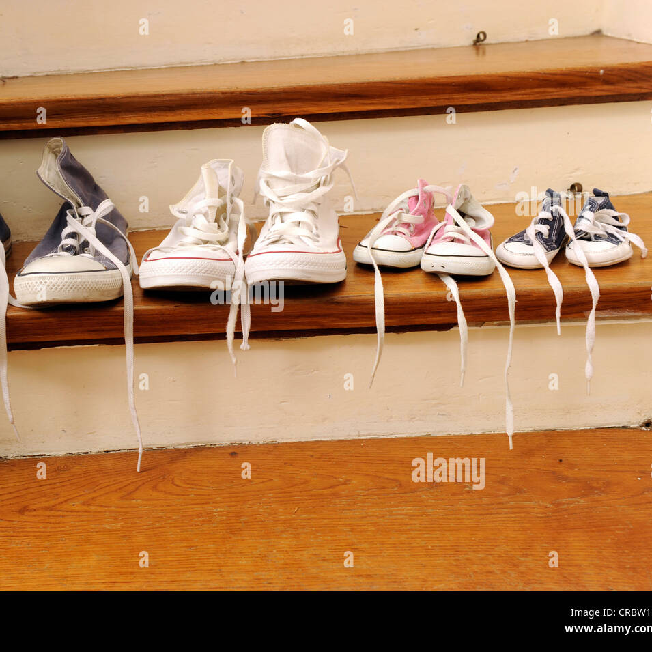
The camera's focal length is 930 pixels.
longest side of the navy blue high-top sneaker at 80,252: 0.318 metres.
